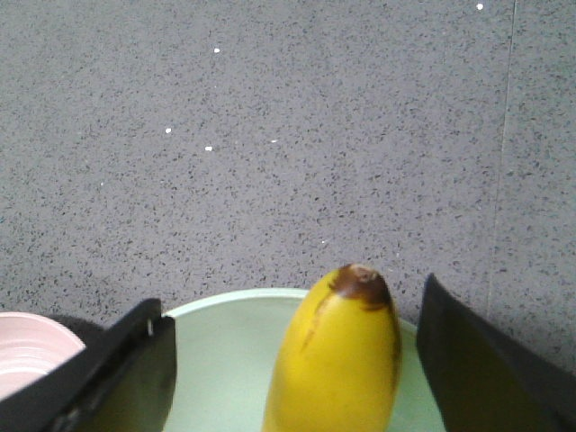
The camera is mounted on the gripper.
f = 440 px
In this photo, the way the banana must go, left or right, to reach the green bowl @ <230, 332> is left.
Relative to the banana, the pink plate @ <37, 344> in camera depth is farther.
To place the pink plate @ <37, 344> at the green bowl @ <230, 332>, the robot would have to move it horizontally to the right in the image.
